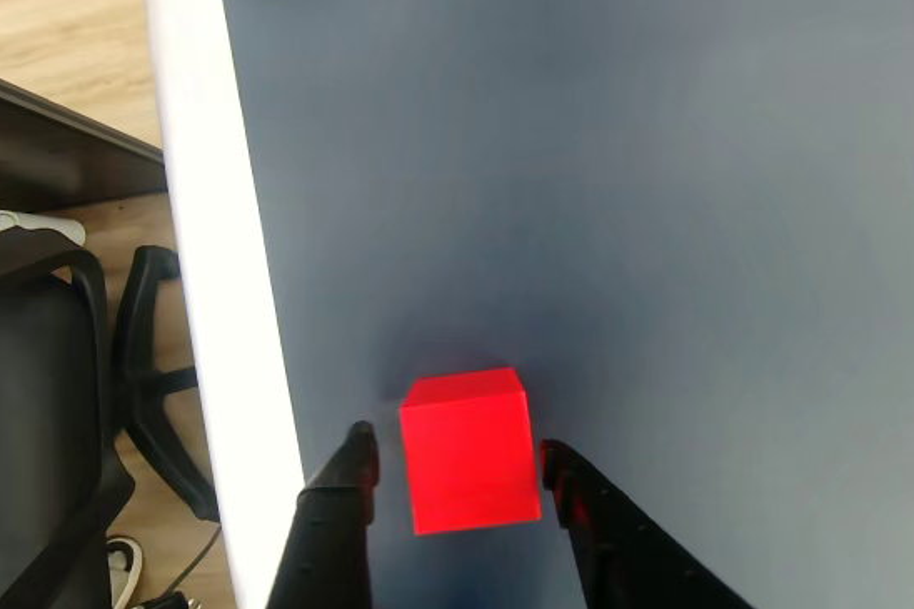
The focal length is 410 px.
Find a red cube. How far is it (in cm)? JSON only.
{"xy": [466, 422], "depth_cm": 11.6}
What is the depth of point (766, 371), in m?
0.157
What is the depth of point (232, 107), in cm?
15.4
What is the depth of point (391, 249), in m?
0.157
